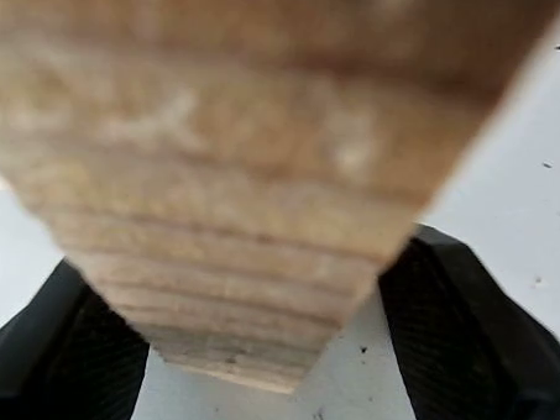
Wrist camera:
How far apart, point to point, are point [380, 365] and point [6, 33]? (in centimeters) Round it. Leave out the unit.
8
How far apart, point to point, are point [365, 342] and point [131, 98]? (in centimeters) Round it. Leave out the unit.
7
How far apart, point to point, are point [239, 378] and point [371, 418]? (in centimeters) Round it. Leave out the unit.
3
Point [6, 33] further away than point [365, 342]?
No.
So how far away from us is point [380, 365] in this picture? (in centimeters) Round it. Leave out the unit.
8
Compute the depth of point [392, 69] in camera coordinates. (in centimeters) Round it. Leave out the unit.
3
